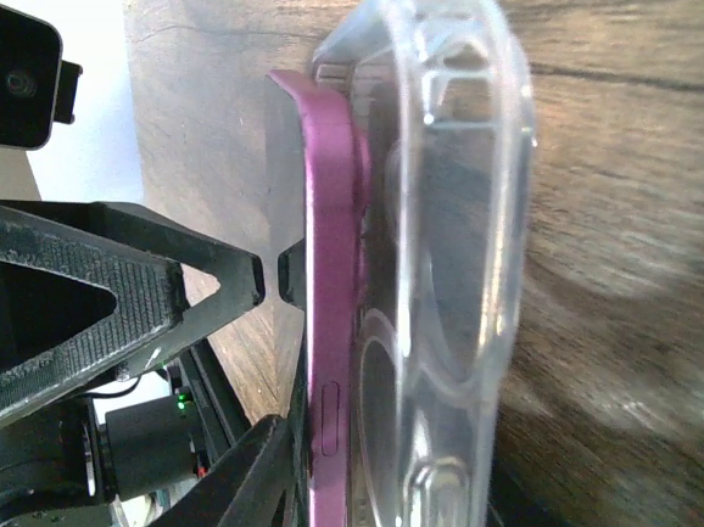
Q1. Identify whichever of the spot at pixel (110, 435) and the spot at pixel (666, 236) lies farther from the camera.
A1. The spot at pixel (110, 435) is the more distant one.

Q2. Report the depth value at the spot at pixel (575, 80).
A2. About 6.1cm from the camera.

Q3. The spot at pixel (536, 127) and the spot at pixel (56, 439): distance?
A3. About 33.1cm, straight-line.

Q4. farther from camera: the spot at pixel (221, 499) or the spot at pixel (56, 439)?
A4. the spot at pixel (56, 439)

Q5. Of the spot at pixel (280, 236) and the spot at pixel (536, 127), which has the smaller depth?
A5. The spot at pixel (536, 127) is nearer.

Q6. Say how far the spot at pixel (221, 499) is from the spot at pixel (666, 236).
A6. Just about 6.3cm.

